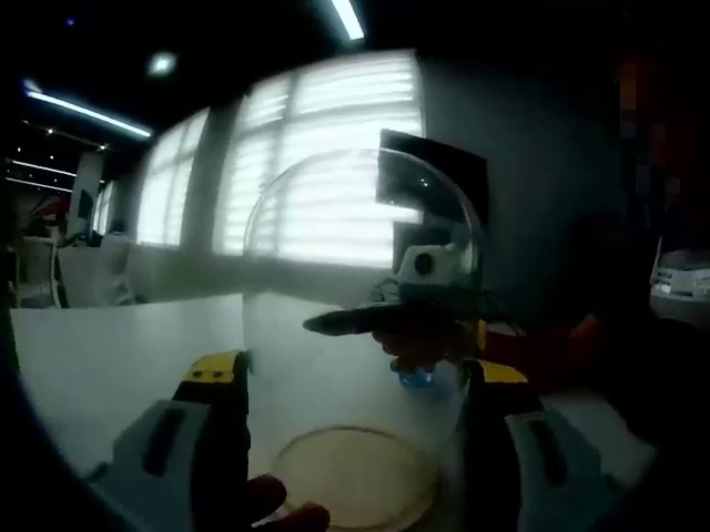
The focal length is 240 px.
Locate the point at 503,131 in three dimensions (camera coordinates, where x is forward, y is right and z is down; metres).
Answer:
(1.201, 0.968, -0.860)

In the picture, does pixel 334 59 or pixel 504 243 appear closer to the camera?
pixel 504 243

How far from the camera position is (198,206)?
196.9 cm

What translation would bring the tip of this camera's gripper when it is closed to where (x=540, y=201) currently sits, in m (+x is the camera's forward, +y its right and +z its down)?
(0.976, 1.118, -0.403)

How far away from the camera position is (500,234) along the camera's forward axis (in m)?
1.186

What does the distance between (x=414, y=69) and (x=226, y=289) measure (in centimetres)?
247.6

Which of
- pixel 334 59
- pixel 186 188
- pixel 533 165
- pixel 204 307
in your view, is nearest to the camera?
pixel 204 307

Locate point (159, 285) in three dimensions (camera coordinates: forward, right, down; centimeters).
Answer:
(206.8, -246.4, 33.5)

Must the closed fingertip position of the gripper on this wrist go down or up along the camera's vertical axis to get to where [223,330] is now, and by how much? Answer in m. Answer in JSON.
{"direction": "down", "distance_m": 0.141}

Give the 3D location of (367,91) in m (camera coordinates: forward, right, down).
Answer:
(1.583, 0.061, -1.378)

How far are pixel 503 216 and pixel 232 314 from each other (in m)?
1.432

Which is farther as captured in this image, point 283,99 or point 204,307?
point 283,99

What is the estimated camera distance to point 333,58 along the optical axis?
5.622ft

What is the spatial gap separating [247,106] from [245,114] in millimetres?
115

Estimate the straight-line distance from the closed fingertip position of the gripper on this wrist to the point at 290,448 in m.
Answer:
0.176

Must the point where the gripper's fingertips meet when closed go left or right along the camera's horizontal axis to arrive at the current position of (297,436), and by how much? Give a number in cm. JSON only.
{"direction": "left", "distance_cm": 6.9}

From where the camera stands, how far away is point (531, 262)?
111.2 cm

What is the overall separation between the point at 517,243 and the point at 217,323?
1.478 m

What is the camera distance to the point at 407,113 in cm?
146.8

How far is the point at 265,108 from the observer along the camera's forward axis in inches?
73.43

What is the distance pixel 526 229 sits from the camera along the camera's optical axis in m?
1.134

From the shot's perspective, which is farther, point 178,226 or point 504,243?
point 178,226

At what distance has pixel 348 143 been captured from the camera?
62.76 inches

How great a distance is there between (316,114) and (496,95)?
1.470 m

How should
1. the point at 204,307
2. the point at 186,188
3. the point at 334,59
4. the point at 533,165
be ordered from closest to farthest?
the point at 204,307 → the point at 533,165 → the point at 334,59 → the point at 186,188

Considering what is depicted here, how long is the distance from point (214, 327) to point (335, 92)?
2.000 m

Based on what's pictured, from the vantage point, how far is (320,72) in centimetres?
173.6
